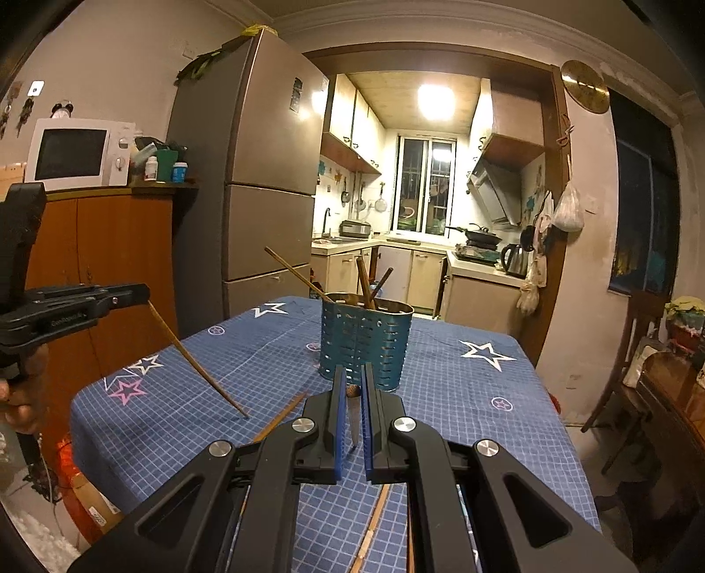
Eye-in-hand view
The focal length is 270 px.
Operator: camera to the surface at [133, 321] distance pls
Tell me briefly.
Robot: The surface at [133, 321] appears at a camera distance of 75.9 centimeters.
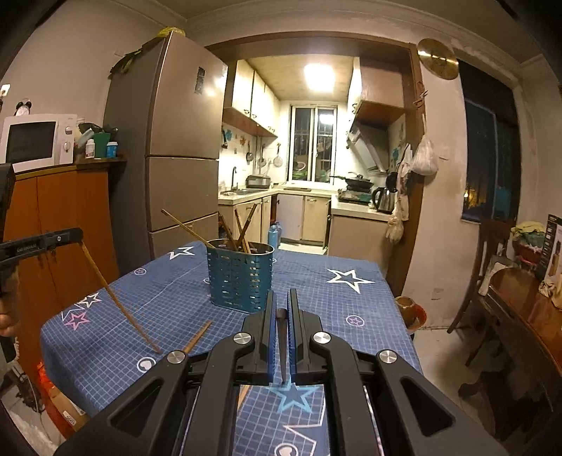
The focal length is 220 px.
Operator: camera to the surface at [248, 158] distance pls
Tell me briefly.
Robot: The surface at [248, 158] appears at a camera distance of 324.1 centimeters.
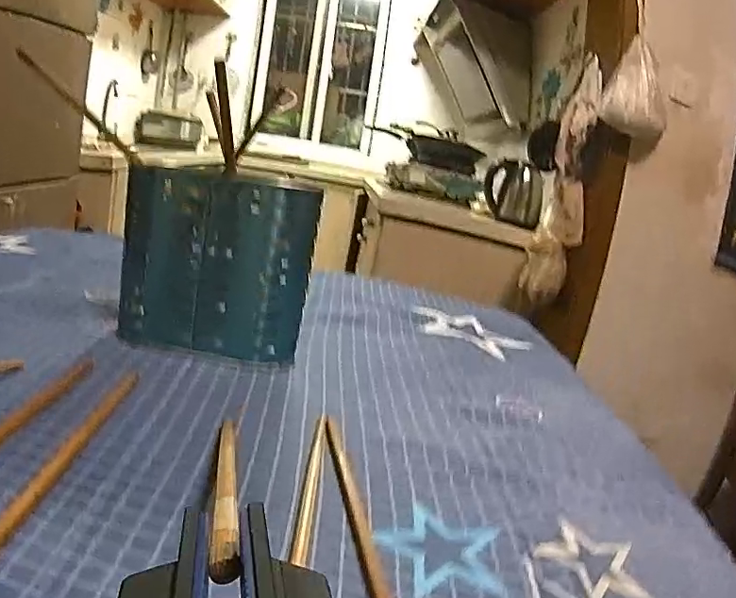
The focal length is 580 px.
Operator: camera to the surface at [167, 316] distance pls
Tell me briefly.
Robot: The surface at [167, 316] appears at a camera distance of 42.7 centimeters.
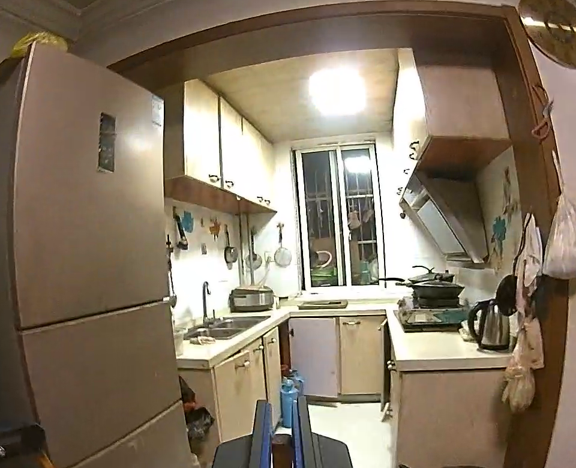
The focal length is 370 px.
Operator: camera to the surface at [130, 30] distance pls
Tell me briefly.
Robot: The surface at [130, 30] appears at a camera distance of 141.9 centimeters.
